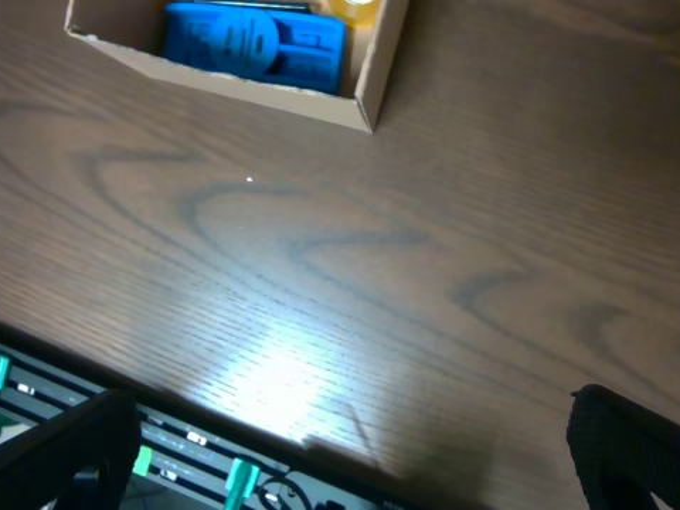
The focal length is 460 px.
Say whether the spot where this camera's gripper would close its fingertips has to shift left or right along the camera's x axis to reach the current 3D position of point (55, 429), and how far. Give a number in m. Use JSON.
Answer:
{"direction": "left", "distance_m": 0.046}

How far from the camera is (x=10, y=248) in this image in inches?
16.09

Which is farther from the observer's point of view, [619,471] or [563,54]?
[563,54]

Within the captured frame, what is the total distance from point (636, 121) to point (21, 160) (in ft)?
1.64

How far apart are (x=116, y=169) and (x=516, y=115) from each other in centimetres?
32.6

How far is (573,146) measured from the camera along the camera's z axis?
339mm

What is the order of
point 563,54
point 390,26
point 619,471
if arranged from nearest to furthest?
point 619,471 < point 390,26 < point 563,54

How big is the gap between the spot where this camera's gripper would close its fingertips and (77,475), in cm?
4.9

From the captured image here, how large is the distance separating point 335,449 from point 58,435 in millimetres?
339

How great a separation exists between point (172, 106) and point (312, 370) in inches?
9.66

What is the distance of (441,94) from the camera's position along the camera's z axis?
350 mm

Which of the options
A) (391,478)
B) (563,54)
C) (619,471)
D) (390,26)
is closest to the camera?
(619,471)

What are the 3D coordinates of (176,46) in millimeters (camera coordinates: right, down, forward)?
(-129, -165, 363)

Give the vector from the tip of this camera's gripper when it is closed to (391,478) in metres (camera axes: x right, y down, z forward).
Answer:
(0.041, 0.149, 0.281)

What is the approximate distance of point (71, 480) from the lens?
7.8 cm

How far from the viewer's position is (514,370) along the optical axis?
356 mm

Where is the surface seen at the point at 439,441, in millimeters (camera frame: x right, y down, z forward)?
(81, 150, 368)

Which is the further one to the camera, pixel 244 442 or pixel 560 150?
pixel 244 442

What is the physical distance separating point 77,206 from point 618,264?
442mm

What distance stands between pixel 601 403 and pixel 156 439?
381mm

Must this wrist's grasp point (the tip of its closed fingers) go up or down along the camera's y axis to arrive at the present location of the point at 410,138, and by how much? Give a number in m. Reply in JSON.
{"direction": "up", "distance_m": 0.125}

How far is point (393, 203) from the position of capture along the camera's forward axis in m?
0.36

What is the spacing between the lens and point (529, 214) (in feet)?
1.14

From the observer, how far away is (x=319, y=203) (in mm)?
368

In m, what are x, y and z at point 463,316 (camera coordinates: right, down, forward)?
(0.097, 0.048, 0.359)

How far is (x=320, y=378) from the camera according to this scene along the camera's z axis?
378 millimetres

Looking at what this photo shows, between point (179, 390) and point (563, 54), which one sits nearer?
point (563, 54)
